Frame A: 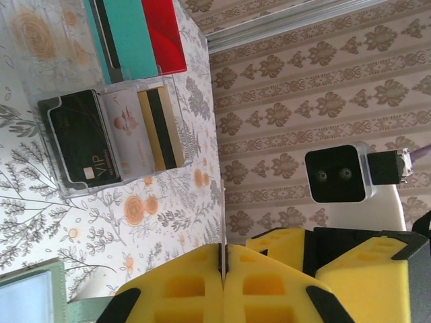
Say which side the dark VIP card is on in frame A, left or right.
Left
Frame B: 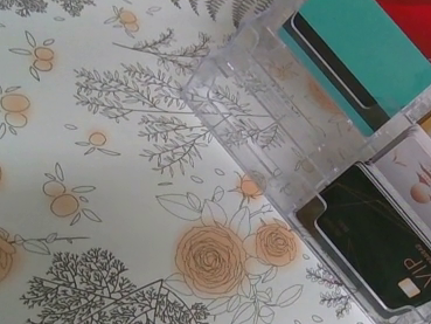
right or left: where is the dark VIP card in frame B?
Right
